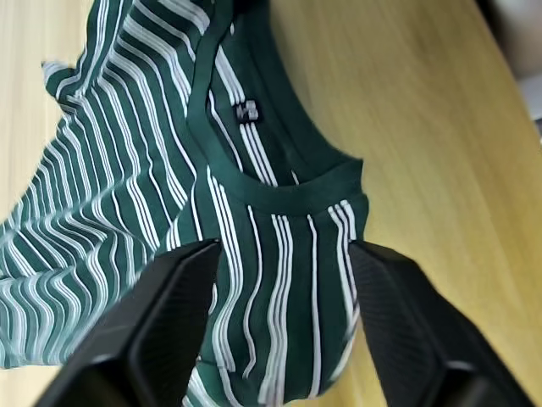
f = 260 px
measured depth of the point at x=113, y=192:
20.5 cm
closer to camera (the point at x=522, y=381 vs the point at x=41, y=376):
the point at x=522, y=381
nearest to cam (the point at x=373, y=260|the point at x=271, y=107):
the point at x=373, y=260
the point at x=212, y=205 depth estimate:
16.7 cm
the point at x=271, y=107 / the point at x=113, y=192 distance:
14.3 cm
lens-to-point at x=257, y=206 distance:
15.5 cm
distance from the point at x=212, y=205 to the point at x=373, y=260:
11.7 cm
